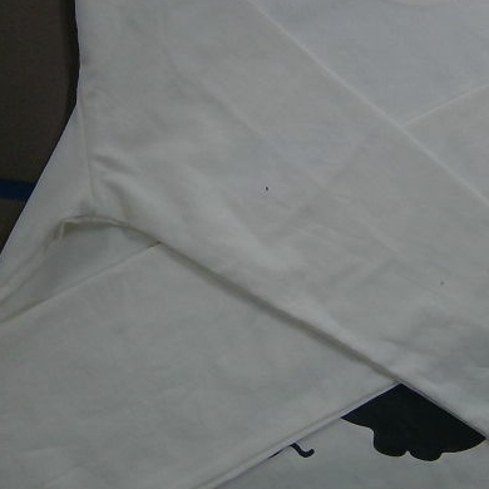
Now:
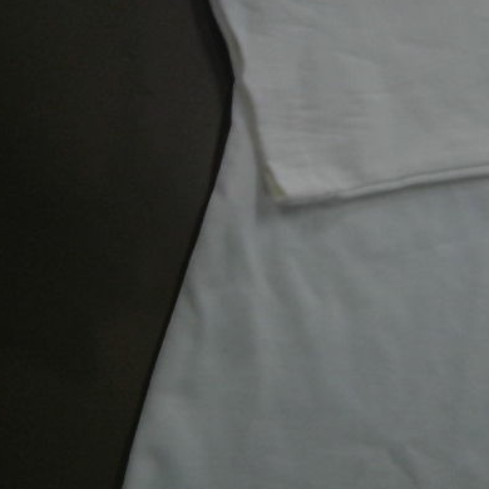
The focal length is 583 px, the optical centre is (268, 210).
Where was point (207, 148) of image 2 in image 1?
out of view
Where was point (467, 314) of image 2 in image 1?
out of view
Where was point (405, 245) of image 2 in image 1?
out of view
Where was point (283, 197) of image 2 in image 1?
out of view
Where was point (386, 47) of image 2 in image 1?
[66, 431]
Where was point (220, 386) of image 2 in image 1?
out of view
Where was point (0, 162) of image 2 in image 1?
out of view
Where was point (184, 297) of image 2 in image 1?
out of view
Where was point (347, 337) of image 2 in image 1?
out of view
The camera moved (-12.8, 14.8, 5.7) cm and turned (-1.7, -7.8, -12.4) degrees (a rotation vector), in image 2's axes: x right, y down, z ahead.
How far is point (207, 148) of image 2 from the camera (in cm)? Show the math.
Match in image 1: out of view, so can't triangulate
Depth by eye ~ 22.4 cm
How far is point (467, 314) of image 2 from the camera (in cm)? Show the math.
Match in image 1: out of view, so can't triangulate
Depth by eye ~ 24.3 cm
